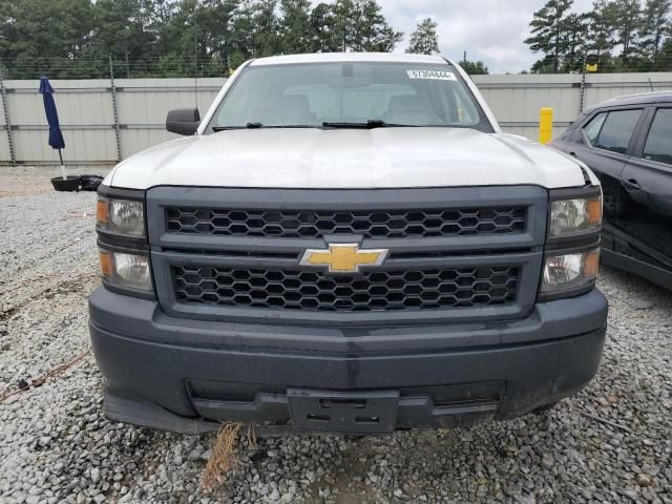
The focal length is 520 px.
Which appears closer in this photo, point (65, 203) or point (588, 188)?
point (588, 188)

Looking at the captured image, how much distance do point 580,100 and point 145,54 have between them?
5415 centimetres

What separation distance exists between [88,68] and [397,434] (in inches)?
1079

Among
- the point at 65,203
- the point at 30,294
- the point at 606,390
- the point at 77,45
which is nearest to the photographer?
the point at 606,390

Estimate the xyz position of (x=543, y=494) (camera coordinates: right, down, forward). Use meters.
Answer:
(0.84, 0.98, 2.11)

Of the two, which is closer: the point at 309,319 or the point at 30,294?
the point at 309,319

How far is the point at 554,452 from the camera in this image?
93.4 inches

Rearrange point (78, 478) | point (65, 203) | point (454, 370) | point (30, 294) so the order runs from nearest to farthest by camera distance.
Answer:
point (454, 370)
point (78, 478)
point (30, 294)
point (65, 203)

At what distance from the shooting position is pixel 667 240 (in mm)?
3688

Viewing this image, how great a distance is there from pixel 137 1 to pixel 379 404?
71.3 meters

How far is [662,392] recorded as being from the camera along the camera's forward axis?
290 cm

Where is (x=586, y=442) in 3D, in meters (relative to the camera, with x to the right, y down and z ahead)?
(1.17, 0.89, 2.45)

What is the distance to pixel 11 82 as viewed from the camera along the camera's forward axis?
15.8m

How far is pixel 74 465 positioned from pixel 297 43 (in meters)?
53.2

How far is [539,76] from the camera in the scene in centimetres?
1541

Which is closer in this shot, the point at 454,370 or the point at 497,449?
the point at 454,370

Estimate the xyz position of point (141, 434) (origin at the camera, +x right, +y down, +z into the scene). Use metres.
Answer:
(-0.93, 0.87, 2.48)

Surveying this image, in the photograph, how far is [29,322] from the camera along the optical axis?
12.5 ft

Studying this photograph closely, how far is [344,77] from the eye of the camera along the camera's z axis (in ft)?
10.8

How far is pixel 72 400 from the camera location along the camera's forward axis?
2.78m

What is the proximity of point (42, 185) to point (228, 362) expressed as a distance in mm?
12648

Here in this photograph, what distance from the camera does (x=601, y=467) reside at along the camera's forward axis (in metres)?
2.27

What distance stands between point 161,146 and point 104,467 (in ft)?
4.77
